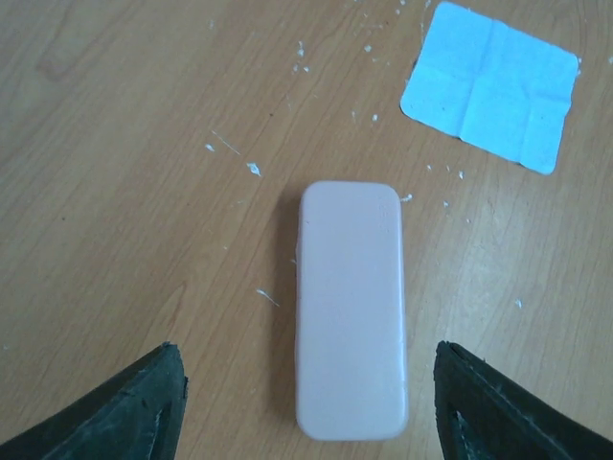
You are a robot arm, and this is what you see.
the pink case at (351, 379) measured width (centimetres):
7
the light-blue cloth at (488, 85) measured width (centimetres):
14
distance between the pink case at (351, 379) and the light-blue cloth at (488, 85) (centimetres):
28
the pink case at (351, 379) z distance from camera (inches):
9
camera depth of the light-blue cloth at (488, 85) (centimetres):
33
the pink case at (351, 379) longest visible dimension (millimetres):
158
